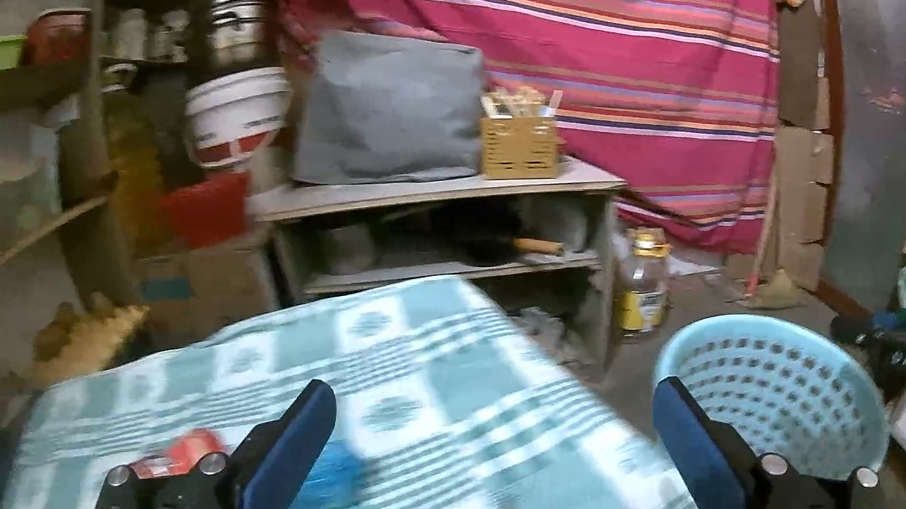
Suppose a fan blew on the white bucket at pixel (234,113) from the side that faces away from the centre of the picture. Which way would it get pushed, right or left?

right

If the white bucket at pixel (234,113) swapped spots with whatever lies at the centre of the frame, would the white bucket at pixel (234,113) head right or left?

right

